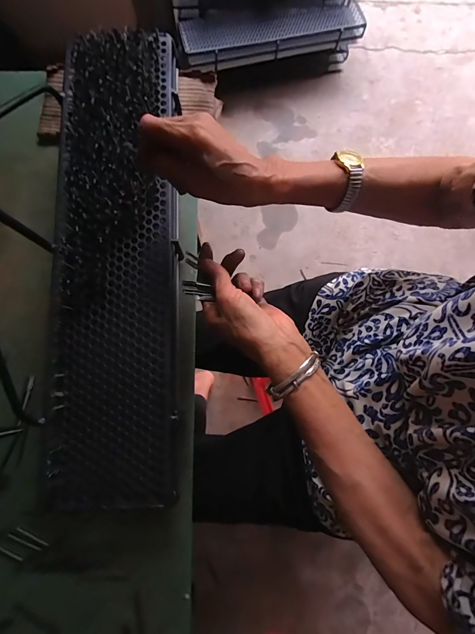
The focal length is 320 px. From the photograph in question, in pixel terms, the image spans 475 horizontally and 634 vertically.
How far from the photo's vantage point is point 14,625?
36.9cm

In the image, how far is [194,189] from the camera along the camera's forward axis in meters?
0.315

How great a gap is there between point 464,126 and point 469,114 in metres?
0.073

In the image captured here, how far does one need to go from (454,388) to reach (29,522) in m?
0.491

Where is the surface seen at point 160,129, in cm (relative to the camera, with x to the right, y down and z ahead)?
(-6.9, -16.6, 28.1)

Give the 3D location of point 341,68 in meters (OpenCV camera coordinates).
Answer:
(0.402, -0.955, 1.214)

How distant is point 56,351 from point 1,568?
27.0 cm

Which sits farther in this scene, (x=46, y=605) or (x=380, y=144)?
(x=380, y=144)

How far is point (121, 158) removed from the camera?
38.2 cm

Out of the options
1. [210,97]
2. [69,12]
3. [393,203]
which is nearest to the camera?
[393,203]

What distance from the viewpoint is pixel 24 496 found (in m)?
0.393

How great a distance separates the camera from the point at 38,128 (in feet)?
1.571

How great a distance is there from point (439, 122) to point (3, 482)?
5.274 ft

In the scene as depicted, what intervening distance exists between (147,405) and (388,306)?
1.017ft

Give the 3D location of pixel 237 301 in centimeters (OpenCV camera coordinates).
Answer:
(0.0, -1.5, 30.3)

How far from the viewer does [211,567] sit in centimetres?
87.4

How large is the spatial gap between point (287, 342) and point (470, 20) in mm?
1776

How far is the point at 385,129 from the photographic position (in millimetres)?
1137

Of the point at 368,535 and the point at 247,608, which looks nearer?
the point at 368,535

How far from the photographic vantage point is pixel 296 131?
1184mm

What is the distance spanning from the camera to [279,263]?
1.084 m

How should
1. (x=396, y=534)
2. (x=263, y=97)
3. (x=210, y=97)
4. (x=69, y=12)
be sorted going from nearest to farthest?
(x=396, y=534)
(x=210, y=97)
(x=69, y=12)
(x=263, y=97)
